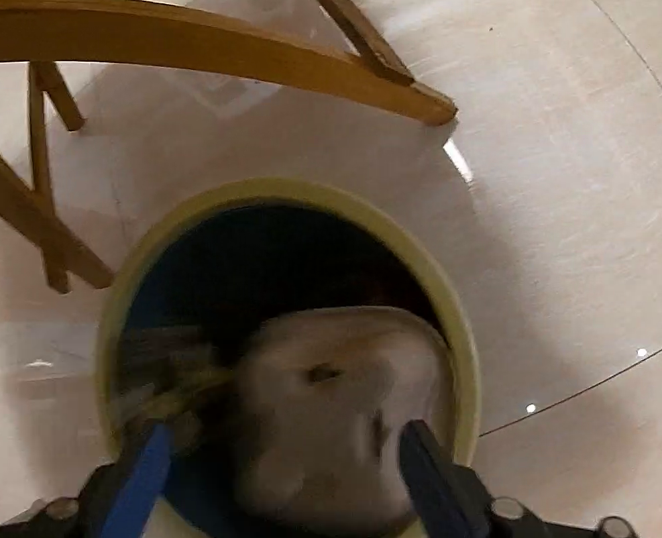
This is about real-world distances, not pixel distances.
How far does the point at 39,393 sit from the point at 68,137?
477mm

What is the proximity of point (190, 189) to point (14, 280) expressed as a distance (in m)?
0.462

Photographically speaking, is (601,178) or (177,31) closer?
(177,31)

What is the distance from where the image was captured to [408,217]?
434mm

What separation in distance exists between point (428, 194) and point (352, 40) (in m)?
0.186

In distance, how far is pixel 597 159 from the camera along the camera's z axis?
38.1 centimetres

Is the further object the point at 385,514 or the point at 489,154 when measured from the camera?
the point at 489,154

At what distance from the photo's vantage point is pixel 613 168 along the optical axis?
375 millimetres

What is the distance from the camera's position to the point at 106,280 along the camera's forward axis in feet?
1.673

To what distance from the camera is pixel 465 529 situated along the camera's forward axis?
0.069 metres

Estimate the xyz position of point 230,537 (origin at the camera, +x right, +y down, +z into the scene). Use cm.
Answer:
(-6.2, 17.3, 21.9)

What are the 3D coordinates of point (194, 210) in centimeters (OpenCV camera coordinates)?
(-7.6, -3.4, 22.1)

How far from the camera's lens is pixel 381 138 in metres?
0.451

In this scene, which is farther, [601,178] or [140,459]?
[601,178]

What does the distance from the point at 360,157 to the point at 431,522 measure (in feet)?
1.366

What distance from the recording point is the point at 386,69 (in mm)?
300

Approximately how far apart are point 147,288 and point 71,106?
51.9cm

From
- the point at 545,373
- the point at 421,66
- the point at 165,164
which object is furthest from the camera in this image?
the point at 165,164

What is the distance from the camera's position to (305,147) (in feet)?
1.561

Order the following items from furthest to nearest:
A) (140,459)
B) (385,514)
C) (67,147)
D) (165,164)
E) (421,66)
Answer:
(67,147) > (165,164) > (421,66) > (385,514) > (140,459)

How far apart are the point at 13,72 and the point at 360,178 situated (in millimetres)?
952

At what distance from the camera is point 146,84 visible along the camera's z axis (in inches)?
22.08

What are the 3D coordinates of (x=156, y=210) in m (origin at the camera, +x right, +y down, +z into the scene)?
(-0.237, -0.085, 0.528)
